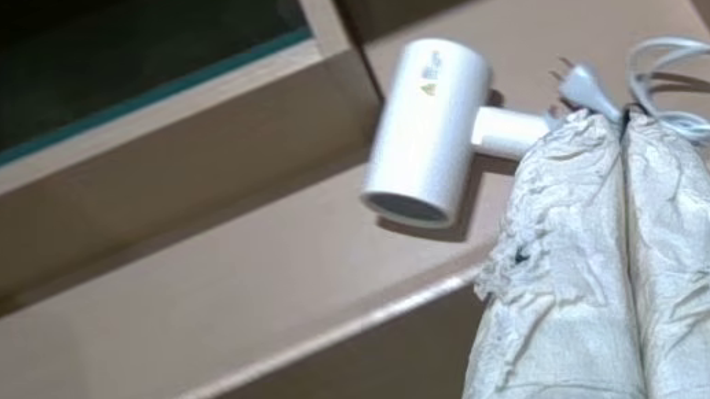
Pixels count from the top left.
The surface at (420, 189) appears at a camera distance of 55 centimeters.
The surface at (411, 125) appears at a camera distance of 56 centimeters.
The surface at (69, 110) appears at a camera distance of 77 centimeters.
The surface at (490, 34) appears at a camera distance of 65 centimeters.
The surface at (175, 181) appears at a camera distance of 59 centimeters.
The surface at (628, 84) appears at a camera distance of 61 centimeters.
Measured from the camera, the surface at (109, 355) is 63 centimeters away.
